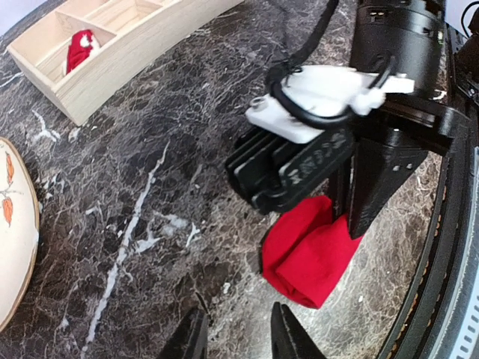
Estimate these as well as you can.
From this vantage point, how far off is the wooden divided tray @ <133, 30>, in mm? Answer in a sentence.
The wooden divided tray @ <133, 30> appears at a camera distance of 198 mm.
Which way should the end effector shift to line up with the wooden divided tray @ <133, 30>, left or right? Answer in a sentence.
Relative to my fingers, the wooden divided tray @ <133, 30> is on my left.
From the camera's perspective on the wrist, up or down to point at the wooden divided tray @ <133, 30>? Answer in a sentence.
In this camera frame, the fingers aim at the wooden divided tray @ <133, 30> once they move up.
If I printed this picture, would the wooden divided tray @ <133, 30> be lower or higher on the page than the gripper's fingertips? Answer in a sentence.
The wooden divided tray @ <133, 30> is higher in the picture.
